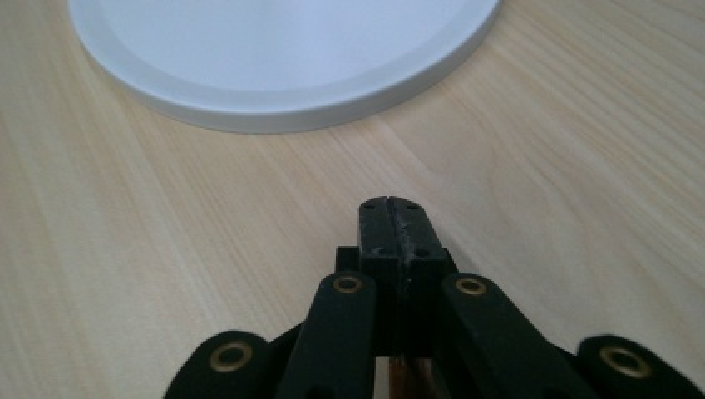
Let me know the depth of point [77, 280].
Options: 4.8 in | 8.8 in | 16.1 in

4.8 in

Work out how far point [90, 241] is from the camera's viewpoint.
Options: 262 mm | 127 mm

127 mm

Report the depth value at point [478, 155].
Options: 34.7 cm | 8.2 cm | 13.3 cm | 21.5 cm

13.3 cm

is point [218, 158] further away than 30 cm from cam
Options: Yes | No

No

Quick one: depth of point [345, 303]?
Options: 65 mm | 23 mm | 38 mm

65 mm

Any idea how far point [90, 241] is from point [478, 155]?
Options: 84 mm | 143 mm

143 mm

